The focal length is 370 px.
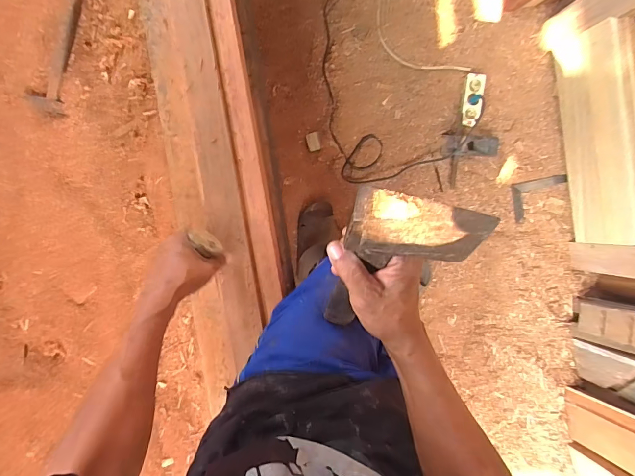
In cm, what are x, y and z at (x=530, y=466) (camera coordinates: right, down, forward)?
(75.3, 80.7, 129.3)

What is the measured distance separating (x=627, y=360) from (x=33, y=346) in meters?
1.54

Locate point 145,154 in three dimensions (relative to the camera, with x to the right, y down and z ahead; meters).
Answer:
(-0.333, -0.161, 0.711)

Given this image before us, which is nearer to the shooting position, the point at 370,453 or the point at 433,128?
the point at 370,453

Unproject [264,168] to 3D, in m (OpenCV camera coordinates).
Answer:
(-0.089, -0.117, 0.616)

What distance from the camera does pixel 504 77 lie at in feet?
3.99

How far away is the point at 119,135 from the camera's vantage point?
708 mm

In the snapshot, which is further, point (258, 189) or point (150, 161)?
point (150, 161)

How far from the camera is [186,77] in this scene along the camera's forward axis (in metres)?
0.58

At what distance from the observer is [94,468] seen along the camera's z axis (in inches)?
13.68

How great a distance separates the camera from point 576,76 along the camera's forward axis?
44.68 inches

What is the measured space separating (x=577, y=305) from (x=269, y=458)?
1.30 meters

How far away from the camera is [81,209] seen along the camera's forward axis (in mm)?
717

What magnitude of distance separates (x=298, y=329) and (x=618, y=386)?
1.14m

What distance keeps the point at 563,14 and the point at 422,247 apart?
123.1 centimetres

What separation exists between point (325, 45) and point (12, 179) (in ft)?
3.13

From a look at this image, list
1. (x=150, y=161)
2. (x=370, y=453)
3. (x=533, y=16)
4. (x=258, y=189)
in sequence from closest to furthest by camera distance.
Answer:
(x=370, y=453)
(x=258, y=189)
(x=150, y=161)
(x=533, y=16)

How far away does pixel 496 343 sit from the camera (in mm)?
1262

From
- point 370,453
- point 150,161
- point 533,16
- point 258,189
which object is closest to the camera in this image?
point 370,453

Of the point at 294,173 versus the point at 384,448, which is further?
the point at 294,173

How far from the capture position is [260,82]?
3.938ft

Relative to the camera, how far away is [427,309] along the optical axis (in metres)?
1.27

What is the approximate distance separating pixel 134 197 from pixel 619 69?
1306 millimetres
